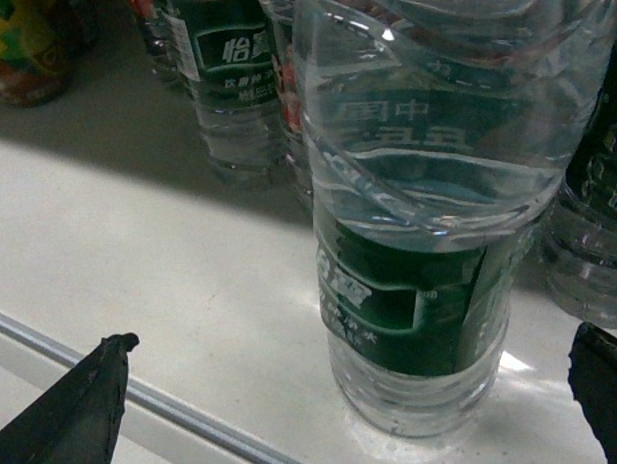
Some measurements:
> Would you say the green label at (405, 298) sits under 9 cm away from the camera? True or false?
false
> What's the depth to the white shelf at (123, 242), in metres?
~0.296 m
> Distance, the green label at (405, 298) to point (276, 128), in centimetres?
~17.8 cm
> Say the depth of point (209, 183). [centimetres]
~32.3 cm
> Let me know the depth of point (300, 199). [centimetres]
~29.5 cm
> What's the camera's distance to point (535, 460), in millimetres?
~197 mm
